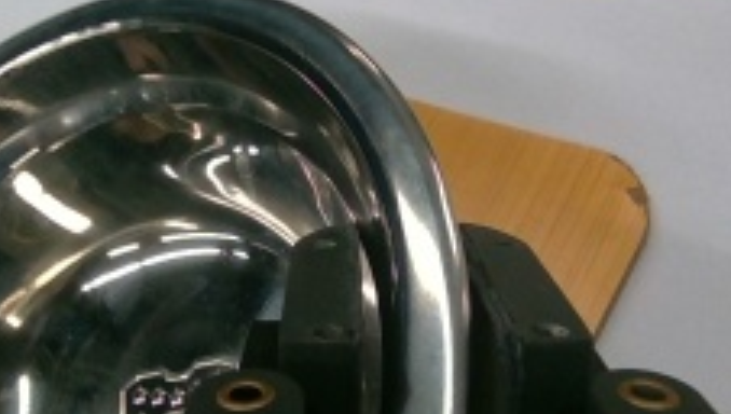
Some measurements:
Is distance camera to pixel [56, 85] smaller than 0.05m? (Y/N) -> N.
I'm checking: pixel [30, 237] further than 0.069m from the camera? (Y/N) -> Y.
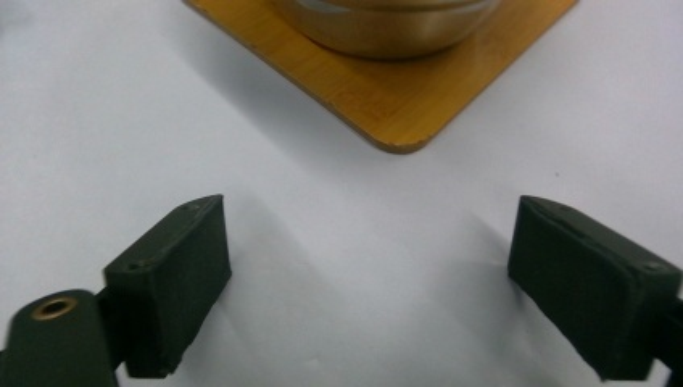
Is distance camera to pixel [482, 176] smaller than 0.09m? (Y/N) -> N.
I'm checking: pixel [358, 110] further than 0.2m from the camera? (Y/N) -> N.
